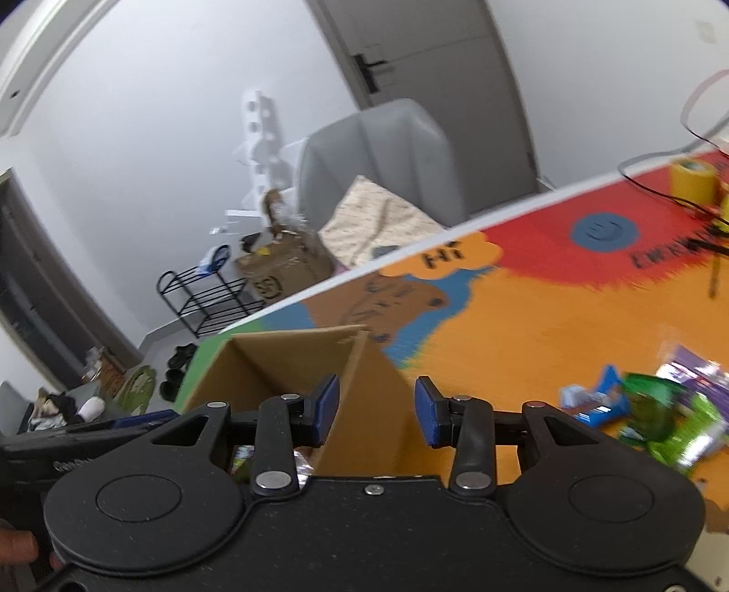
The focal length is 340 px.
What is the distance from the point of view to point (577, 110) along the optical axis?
1.08 metres

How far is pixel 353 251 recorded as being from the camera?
99.1 centimetres

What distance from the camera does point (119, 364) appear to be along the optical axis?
7.733ft

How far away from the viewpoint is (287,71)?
57.93 inches

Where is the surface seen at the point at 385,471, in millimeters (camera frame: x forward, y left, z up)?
(217, -8, -119)

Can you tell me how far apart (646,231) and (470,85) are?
165.5 cm

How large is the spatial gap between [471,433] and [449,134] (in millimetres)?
1955

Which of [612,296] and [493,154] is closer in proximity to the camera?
[612,296]

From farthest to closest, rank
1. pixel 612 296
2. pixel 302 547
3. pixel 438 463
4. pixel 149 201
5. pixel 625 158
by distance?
pixel 149 201, pixel 625 158, pixel 612 296, pixel 438 463, pixel 302 547

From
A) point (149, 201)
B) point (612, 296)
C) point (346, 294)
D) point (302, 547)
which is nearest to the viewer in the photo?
point (302, 547)

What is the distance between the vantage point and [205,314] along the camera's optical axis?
233.1cm

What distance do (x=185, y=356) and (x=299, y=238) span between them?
3.680 ft

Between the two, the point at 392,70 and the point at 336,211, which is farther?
the point at 392,70

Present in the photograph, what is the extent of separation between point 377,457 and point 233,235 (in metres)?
1.70

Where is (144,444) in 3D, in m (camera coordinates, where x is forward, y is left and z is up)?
(0.060, 0.053, -0.033)

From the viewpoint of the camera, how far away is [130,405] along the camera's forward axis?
1.99 meters

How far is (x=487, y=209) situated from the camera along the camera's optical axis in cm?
200.6

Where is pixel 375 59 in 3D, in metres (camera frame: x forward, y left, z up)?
(1.465, -0.008, 1.261)

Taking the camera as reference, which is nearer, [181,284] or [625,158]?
[625,158]

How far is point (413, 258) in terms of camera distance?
488mm

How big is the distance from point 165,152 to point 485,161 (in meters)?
1.93

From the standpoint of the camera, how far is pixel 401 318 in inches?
15.70

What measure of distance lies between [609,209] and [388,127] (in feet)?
2.38
